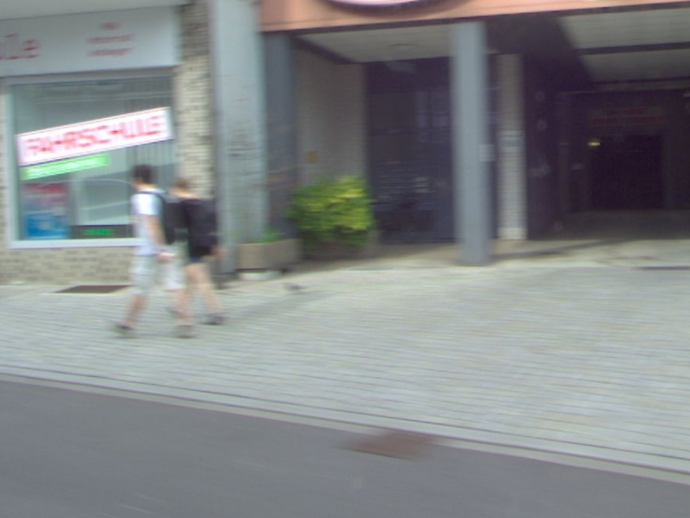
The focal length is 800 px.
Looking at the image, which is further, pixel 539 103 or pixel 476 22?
pixel 539 103

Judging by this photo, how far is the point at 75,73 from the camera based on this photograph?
40.0ft

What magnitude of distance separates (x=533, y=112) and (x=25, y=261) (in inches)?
387

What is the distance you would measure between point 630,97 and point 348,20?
49.9 ft

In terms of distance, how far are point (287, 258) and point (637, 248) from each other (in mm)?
5710

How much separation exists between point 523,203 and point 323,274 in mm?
5083

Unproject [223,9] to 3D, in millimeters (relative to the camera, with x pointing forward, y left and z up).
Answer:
(11523, 1691, 3404)

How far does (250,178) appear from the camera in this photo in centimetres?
1185

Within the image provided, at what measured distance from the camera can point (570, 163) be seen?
23.7 metres

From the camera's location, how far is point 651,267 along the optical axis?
1065cm

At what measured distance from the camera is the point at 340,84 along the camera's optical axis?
52.1ft

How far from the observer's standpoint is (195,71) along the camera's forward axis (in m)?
11.5

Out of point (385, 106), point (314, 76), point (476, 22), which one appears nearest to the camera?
point (476, 22)

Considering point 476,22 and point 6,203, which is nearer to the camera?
point 476,22

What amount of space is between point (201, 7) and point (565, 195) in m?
13.3

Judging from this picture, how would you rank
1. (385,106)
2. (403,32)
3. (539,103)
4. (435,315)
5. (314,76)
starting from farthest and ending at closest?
(539,103) → (385,106) → (314,76) → (403,32) → (435,315)

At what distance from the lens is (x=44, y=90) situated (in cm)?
1322

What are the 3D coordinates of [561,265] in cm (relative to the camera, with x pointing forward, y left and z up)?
(1126, -313, -11)

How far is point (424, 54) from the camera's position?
14888 millimetres

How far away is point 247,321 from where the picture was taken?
900 cm

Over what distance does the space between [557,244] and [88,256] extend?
7.75 metres

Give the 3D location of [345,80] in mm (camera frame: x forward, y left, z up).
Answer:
(15855, -47, 3404)
